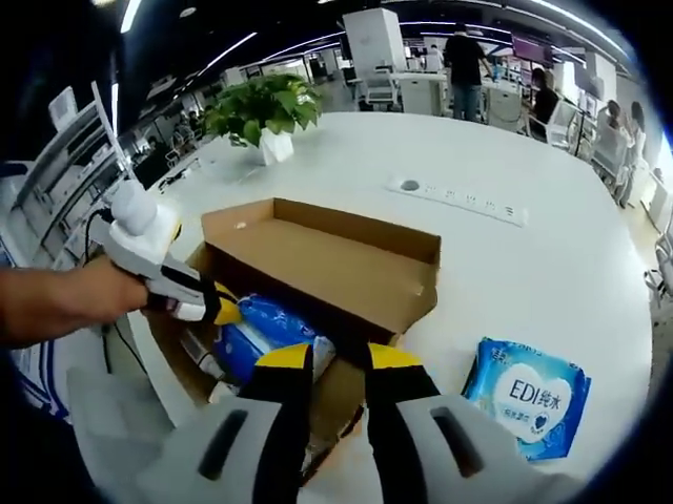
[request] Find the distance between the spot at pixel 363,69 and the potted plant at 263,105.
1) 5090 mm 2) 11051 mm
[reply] 1)
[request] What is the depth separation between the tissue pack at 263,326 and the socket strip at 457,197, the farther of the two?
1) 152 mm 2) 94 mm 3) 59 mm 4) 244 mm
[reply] 1)
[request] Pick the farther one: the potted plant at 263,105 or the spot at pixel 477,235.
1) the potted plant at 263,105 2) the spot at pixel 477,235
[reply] 1)
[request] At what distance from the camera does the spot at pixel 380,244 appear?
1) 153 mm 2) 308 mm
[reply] 2)
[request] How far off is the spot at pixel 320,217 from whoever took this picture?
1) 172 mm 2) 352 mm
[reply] 2)
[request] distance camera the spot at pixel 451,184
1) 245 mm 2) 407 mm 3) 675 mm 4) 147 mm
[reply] 2)
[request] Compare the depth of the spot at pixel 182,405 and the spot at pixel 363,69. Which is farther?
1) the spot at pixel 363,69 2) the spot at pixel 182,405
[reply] 1)
